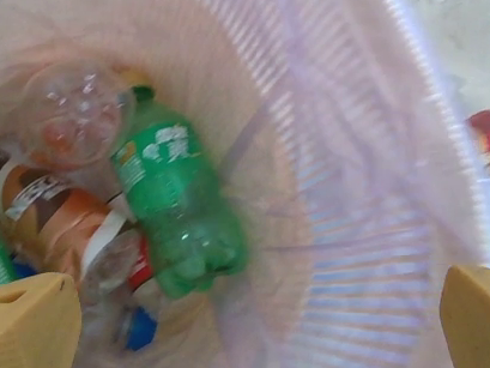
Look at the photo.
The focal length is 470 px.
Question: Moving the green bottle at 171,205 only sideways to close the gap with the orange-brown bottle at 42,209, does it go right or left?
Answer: left

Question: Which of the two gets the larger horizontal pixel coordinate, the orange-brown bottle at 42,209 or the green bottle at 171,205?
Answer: the green bottle

